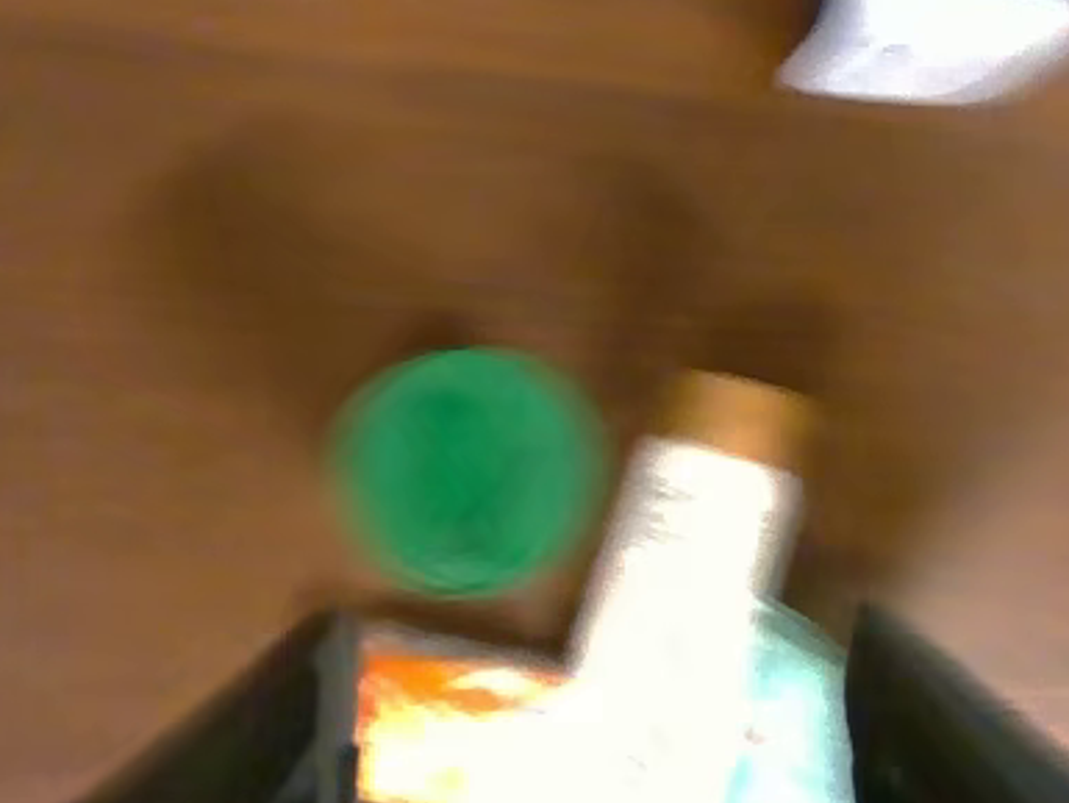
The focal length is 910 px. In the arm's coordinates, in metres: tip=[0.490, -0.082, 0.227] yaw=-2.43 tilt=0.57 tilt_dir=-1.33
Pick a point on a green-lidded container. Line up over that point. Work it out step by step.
Green-lidded container: at (470, 440)
Where the gripper would land: (443, 485)
Offset right in the image ~ 0.007 m
Offset up in the image ~ 0.013 m
Image right, in the arm's axes = (cos(yaw), sin(yaw)) = (cos(-2.43), sin(-2.43)) = (-0.757, -0.653)
Image up, in the arm's axes = (-sin(yaw), cos(yaw)) = (0.653, -0.757)
Move = offset right * image right + offset up * image up = 0.007 * (-0.757, -0.653) + 0.013 * (0.653, -0.757) = (0.003, -0.014) m
New position = tip + move = (0.490, -0.082) + (0.003, -0.014) = (0.493, -0.096) m
Length of the move = sqrt(0.003**2 + (-0.014)**2) = 0.014 m
Lined up to begin with (within 0.02 m)? 0.014 < 0.02, so yes
